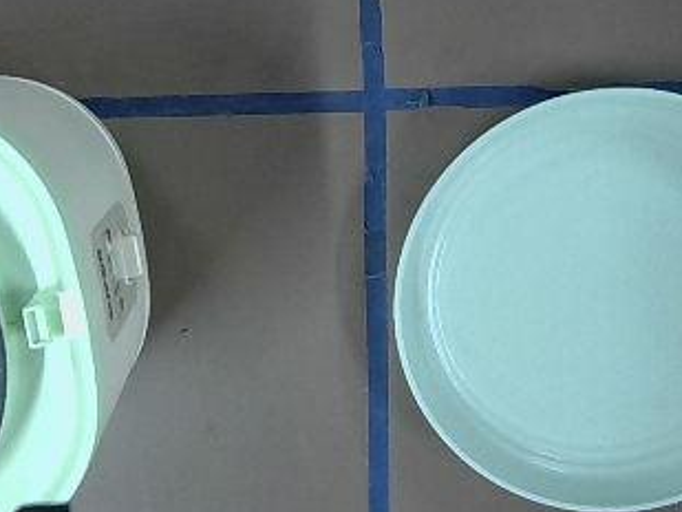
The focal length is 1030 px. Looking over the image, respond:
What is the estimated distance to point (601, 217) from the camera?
18.98 inches

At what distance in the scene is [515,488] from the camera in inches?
19.77

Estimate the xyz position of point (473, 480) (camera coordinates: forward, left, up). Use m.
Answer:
(0.522, -0.065, -0.109)

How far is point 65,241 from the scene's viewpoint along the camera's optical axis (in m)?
0.326

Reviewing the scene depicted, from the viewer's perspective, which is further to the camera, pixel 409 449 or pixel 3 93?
pixel 409 449

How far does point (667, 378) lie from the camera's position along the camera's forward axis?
1.646ft

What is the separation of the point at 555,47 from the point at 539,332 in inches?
5.27

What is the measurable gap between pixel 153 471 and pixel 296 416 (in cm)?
7.7

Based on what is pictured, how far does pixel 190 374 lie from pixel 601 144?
8.81 inches

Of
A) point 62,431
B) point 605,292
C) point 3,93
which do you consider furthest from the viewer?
point 605,292

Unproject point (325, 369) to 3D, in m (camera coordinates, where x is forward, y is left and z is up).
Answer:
(0.508, 0.008, -0.055)

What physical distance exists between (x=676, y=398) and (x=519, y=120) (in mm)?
156

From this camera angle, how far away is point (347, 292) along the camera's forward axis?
0.499m

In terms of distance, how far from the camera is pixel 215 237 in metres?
0.492

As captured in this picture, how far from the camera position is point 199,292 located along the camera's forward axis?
19.61 inches

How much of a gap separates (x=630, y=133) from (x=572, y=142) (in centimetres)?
2.6

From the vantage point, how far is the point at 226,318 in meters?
0.502

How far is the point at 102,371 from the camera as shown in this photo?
351 mm

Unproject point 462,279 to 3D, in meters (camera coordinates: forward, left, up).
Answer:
(0.485, -0.056, -0.010)

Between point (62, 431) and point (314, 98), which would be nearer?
point (62, 431)

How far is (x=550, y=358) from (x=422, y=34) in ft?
0.541

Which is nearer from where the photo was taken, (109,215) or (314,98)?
(109,215)

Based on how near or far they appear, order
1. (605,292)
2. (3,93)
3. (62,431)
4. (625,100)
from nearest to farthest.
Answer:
(62,431), (3,93), (625,100), (605,292)
